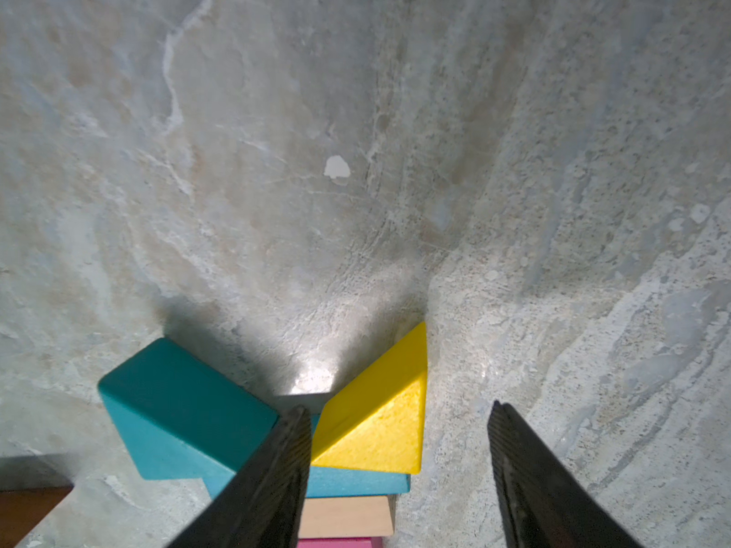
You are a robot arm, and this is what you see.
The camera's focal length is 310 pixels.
the yellow wedge located at (376, 427) distance from viewpoint (inches) = 4.0
the spot at (717, 216) z distance from camera (inches) = 3.7
true distance the spot at (717, 216) to the yellow wedge located at (376, 427) (inches) = 5.2
measured distance the teal wedge located at (176, 403) to the spot at (186, 30) (inches) = 4.4
the spot at (293, 487) camera depth (inches) = 3.2
the teal wedge located at (176, 403) distance to camera (inches) = 4.6
farther item, the spot at (449, 180) vs the spot at (689, 473) = spot at (689, 473)
lens-to-spot at (463, 104) distance (inches) = 3.7
